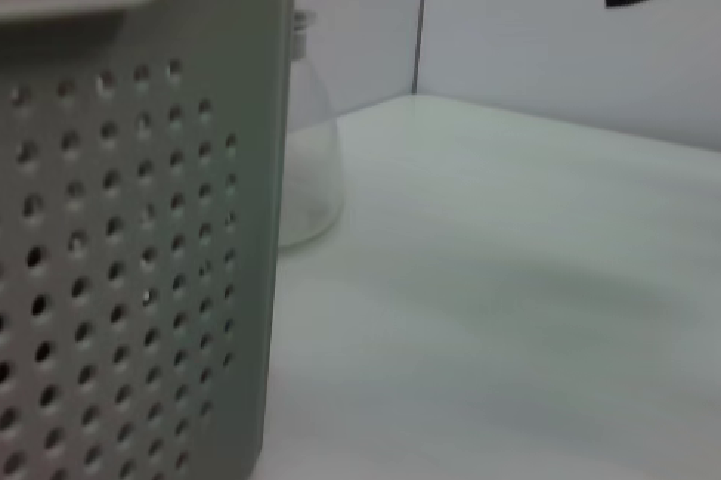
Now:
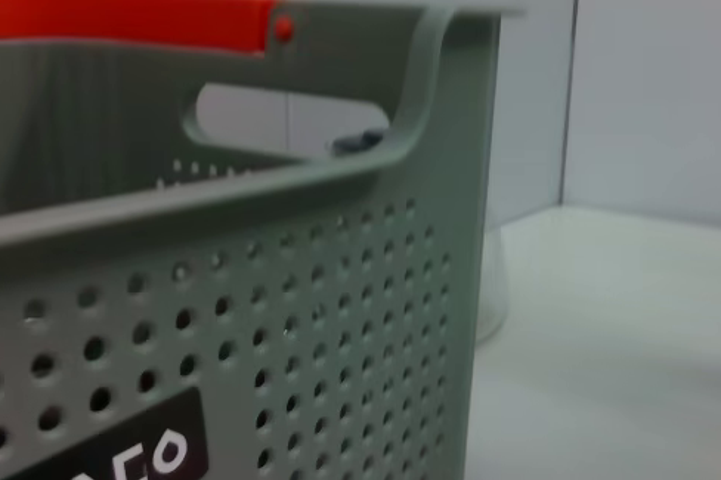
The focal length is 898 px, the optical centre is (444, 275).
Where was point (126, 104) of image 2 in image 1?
out of view
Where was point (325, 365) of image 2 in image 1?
[48, 273]
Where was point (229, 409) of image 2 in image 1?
out of view
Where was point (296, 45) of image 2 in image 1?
out of view
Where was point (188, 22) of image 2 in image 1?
out of view
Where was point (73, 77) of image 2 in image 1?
out of view
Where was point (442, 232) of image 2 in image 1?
[226, 106]
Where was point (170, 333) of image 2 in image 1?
out of view
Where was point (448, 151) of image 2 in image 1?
[231, 0]
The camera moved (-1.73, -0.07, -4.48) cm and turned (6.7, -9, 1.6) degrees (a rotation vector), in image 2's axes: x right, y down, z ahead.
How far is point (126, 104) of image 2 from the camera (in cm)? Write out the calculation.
Same point in image 1: out of view, so can't triangulate
Estimated depth ≈ 40.6 cm
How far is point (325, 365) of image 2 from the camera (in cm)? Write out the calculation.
Same point in image 1: (48, 273)
Lens distortion: small
Corrected for the turn = (48, 273) rotated by (-6.7, 9, -1.6) degrees = (206, 385)
Parallax in x = 206 - 325 = -119 px
Pixels from centre = 206 - 444 = -238 px
Depth = (focal length * move right - pixels from centre * move ahead) / parallax = (898 * (-1.73) - (-238) * (-4.48)) / (-119) = (-1553.54 - 1066.24) / (-119) = -2619.78 / (-119) = 22.0 cm
